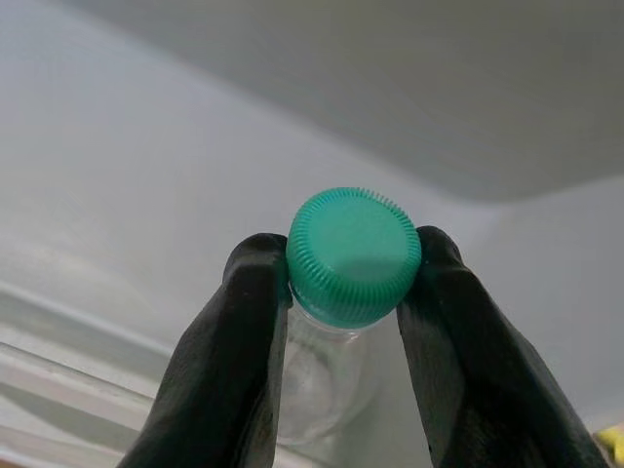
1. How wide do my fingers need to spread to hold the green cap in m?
0.028 m
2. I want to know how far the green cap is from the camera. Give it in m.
0.083 m
